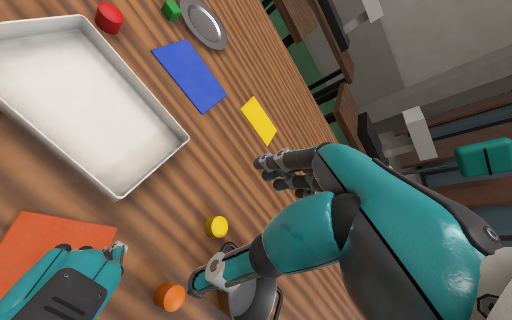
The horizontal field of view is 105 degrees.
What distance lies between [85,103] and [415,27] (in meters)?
4.601

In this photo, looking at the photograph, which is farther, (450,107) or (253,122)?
(450,107)

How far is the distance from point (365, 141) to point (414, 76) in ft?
10.109

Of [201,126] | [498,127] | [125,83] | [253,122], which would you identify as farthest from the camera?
[498,127]

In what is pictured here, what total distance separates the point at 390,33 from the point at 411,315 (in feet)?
15.156

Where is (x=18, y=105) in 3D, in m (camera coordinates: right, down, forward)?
(-0.294, -0.067, 0.246)

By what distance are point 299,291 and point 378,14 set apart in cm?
259.7

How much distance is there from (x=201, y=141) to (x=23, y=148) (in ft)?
0.844

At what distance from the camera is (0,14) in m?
0.259

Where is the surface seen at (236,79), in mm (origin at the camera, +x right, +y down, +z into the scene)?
(-58, -241, 597)

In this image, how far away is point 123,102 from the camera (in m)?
0.338

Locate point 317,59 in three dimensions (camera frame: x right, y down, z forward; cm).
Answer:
(123.8, -202.3, 400.8)

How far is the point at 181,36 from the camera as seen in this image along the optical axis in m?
0.481

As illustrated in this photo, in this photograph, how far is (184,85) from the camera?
44.0 cm

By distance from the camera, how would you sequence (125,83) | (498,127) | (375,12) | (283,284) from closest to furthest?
1. (125,83)
2. (283,284)
3. (375,12)
4. (498,127)

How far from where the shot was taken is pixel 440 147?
10.115 ft

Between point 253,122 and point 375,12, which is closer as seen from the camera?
point 253,122

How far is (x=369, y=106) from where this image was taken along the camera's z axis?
4.010 m

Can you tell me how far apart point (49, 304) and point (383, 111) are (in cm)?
457.2

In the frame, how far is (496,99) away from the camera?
315.7 centimetres

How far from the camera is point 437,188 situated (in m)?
2.621

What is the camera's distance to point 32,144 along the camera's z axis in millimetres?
248

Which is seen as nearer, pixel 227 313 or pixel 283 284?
pixel 227 313
